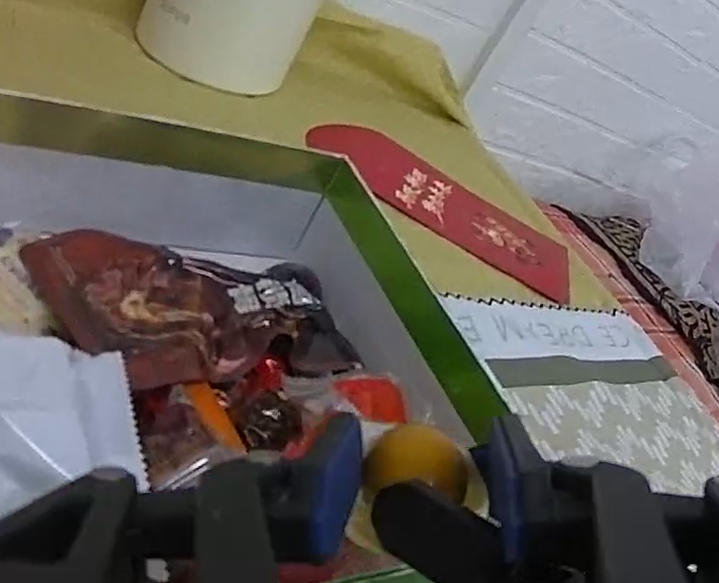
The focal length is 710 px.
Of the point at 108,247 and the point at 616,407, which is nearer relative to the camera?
the point at 108,247

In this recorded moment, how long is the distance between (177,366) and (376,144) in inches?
14.10

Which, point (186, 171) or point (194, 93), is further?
point (194, 93)

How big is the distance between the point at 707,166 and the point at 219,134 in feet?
3.19

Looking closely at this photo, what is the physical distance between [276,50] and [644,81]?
0.56 meters

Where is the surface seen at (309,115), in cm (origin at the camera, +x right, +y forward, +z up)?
(-4.1, 54.8, 13.8)

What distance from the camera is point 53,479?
15.1 cm

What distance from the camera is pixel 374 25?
64.3cm

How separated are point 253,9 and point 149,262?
0.885ft

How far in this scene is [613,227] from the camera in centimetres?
92.9

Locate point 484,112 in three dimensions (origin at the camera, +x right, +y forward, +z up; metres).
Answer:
(0.141, 0.786, 0.205)

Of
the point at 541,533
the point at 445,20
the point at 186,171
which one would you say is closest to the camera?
the point at 541,533

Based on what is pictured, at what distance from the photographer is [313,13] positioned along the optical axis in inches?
20.24

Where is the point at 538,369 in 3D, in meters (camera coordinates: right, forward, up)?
(0.105, 0.410, -0.047)

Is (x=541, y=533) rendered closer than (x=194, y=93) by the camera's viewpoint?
Yes

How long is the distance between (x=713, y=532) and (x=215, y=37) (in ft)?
1.56

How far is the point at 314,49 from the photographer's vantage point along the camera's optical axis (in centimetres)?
62.2

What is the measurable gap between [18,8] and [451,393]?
0.42 meters

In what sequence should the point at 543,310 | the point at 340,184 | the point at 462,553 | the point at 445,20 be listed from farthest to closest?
the point at 445,20 → the point at 543,310 → the point at 340,184 → the point at 462,553

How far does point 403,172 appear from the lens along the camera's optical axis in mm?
532

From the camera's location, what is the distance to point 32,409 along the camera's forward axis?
0.16 metres

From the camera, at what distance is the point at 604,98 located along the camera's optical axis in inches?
33.11

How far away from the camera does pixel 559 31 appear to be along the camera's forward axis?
0.74 m
